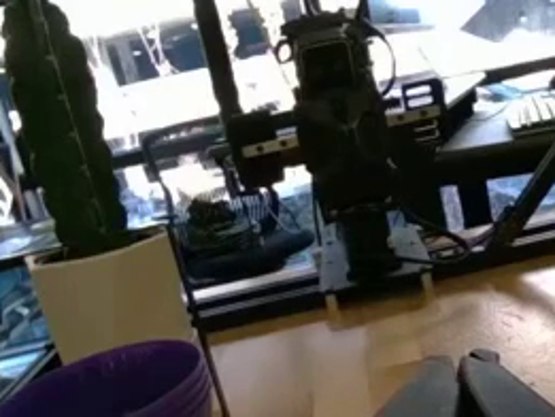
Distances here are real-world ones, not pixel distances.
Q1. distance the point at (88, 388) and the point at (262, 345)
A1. roughly 274 mm

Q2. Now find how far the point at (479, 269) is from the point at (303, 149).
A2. ~297 mm

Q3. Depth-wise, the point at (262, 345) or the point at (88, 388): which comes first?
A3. The point at (88, 388), by the look of it.

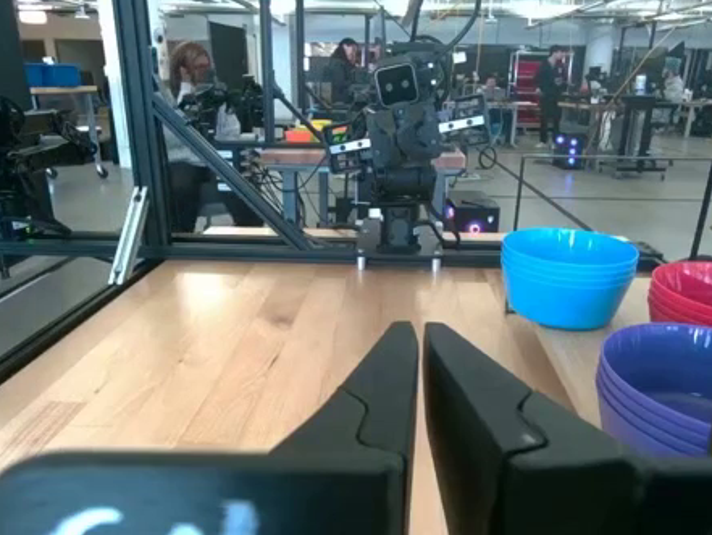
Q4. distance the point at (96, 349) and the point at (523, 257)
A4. roughly 442 mm

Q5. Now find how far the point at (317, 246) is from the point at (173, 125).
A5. ~272 mm

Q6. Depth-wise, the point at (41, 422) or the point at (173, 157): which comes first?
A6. The point at (41, 422), by the look of it.

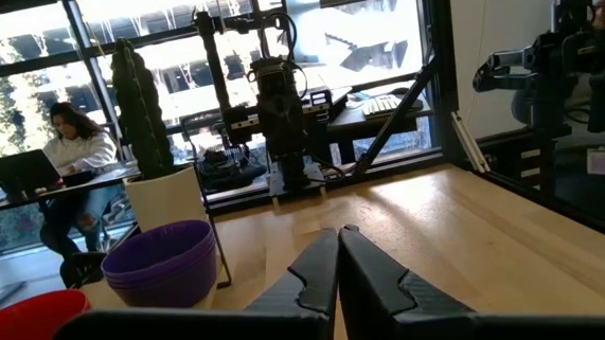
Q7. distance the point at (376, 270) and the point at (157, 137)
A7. roughly 592 mm

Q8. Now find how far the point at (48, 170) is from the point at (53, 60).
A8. ~1527 mm

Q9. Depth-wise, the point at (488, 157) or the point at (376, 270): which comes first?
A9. The point at (376, 270), by the look of it.

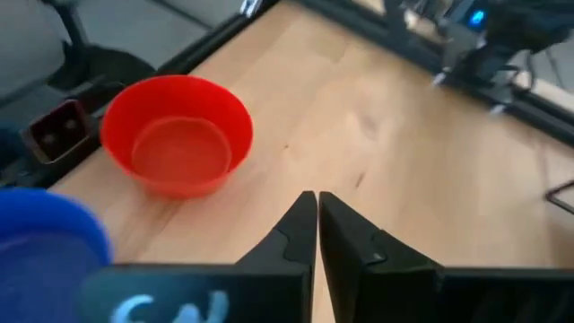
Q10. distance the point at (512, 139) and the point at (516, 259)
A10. roughly 233 mm

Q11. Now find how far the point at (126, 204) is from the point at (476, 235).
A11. ~365 mm

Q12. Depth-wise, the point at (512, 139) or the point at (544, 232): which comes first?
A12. The point at (544, 232), by the look of it.

